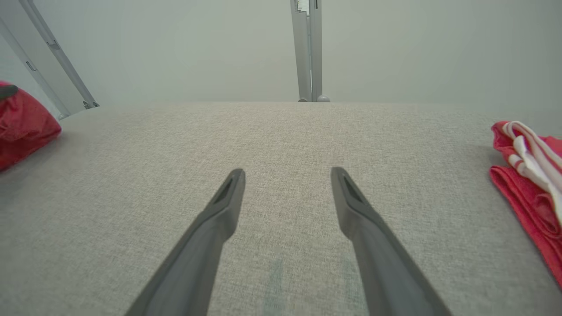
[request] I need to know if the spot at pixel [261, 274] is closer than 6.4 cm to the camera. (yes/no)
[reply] No
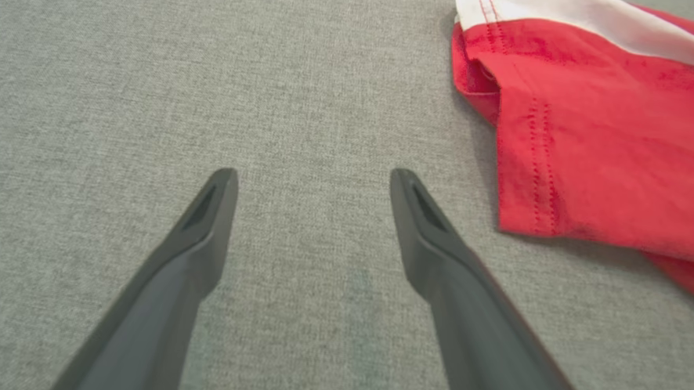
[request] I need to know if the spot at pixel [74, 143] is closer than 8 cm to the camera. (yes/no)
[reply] No
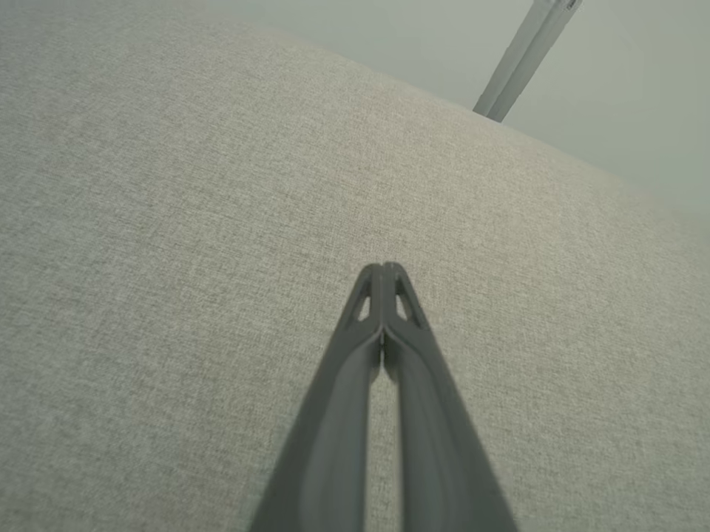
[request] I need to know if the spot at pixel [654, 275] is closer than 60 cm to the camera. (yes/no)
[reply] Yes
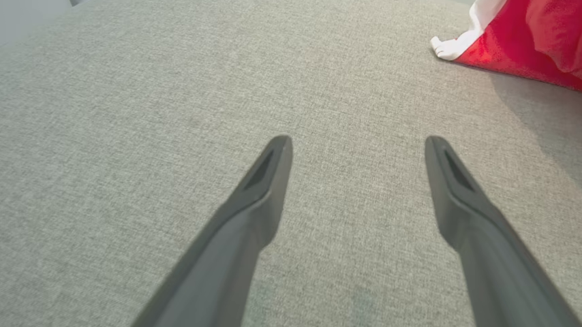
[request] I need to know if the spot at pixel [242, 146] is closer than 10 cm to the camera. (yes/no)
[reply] No
